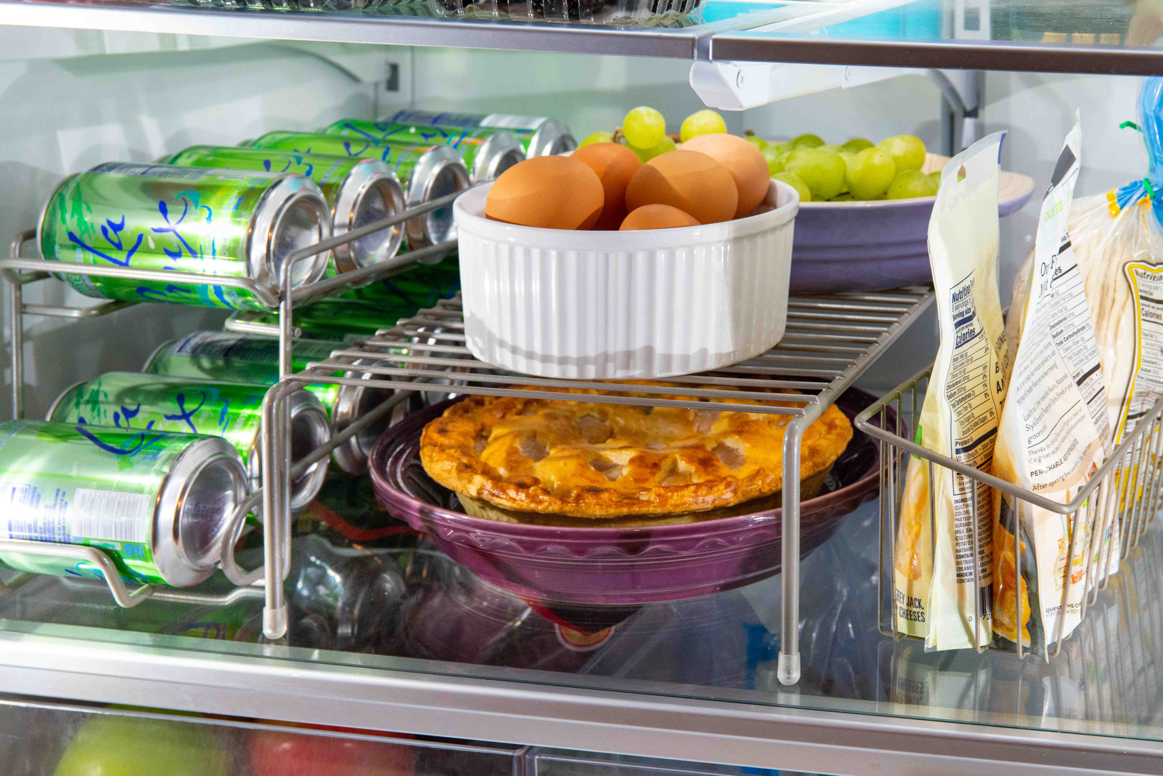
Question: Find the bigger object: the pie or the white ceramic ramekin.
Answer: The pie.

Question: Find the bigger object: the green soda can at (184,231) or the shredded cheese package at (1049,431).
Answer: The shredded cheese package.

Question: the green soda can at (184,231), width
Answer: About 6.5 cm.

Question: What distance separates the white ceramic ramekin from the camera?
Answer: About 68.7 cm.

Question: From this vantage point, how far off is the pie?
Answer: About 75.6 cm.

